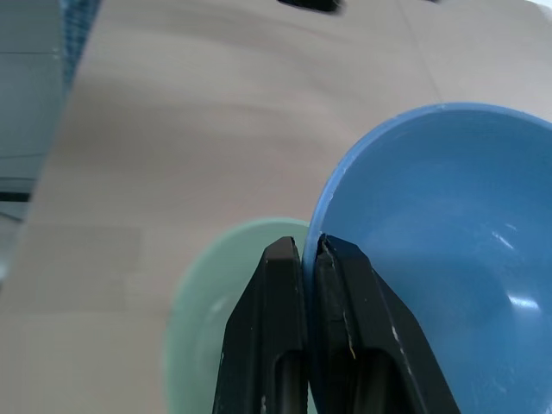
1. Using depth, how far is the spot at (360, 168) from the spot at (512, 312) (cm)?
9.1 centimetres
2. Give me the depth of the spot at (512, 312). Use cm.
13.3 centimetres
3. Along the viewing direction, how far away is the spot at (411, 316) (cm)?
6.6 centimetres
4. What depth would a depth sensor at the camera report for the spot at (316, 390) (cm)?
6.9 centimetres
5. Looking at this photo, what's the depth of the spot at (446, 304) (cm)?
13.1 centimetres
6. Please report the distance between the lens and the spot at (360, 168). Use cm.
10.6 centimetres
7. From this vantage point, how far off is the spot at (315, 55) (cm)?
37.2 centimetres
